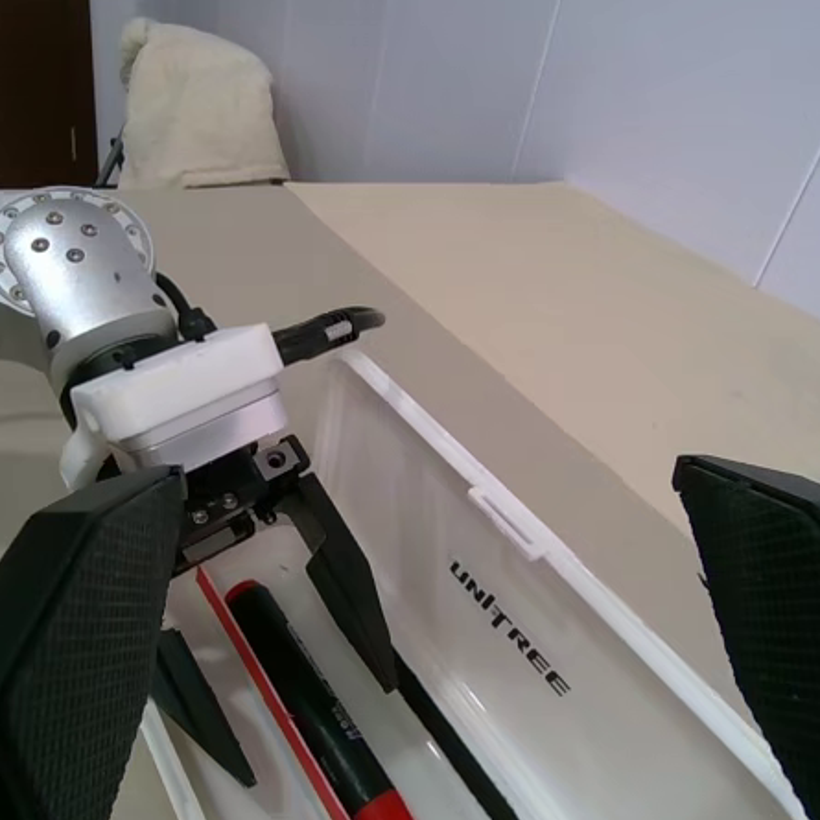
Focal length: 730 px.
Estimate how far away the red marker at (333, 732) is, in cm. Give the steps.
Actual span ~ 1.7 cm
Opposite edges: (309, 747), (353, 721)
Span in pixels = sqrt((353 - 309)**2 + (747 - 721)**2) = 51 px
Distance from the camera = focal length * actual span / span in pixels = 730 * 1.7 / 51 = 24.3 cm
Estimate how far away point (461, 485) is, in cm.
24.5
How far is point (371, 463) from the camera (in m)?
0.286
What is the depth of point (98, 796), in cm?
7.1
